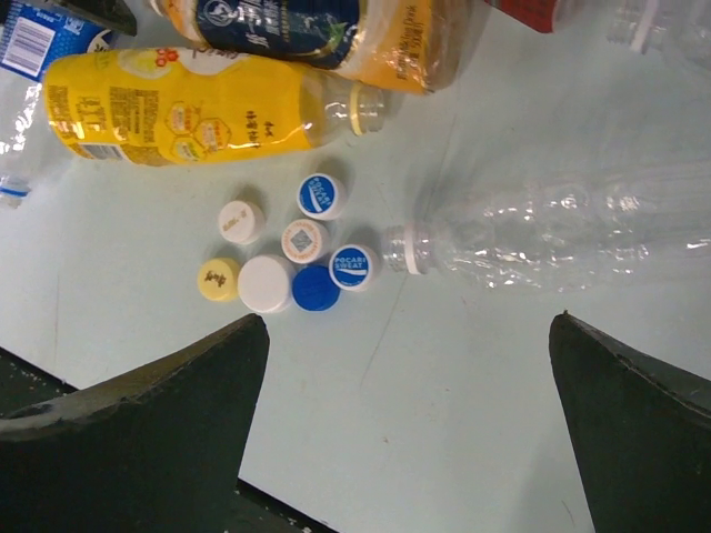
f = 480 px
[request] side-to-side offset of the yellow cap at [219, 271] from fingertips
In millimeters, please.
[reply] left 129 millimeters
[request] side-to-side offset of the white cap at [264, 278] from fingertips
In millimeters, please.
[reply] left 95 millimeters
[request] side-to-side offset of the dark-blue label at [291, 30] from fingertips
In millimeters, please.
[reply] left 68 millimeters
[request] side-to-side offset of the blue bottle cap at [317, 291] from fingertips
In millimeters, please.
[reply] left 58 millimeters
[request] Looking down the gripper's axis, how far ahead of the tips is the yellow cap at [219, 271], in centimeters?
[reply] approx. 12 centimeters
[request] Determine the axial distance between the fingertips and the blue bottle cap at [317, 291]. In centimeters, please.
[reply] approx. 10 centimeters
